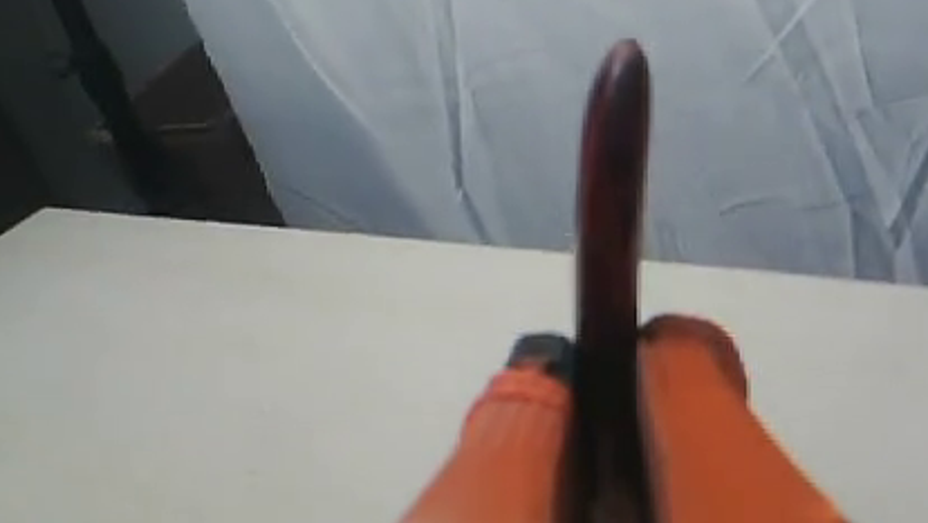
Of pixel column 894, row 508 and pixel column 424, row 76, pixel column 894, row 508 is lower.
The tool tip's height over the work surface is 17.5 cm.
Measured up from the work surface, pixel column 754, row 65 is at 2.6 cm.
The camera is 25.3 cm above the work surface.
